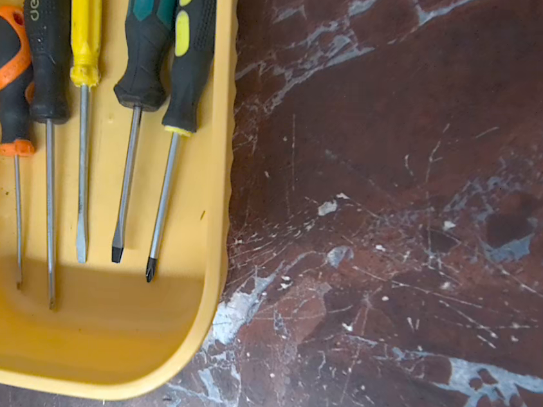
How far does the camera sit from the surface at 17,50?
It's about 22.4 cm away.
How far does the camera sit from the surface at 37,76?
It's about 22.3 cm away.
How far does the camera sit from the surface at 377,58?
It's about 22.2 cm away.
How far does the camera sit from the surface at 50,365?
It's about 17.6 cm away.
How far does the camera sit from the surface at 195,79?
It's about 21.5 cm away.
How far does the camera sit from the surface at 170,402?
It's about 22.3 cm away.
